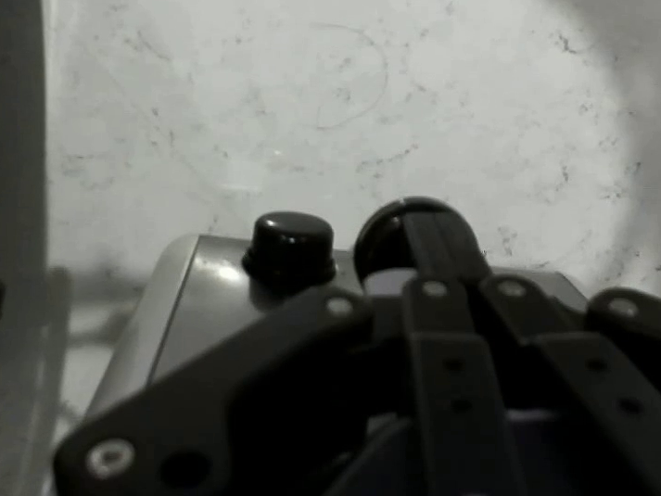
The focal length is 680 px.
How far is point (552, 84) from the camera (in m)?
0.251
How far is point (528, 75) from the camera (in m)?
0.250
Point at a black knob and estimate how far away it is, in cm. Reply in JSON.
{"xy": [294, 245], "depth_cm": 19.7}
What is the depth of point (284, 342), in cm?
10.9
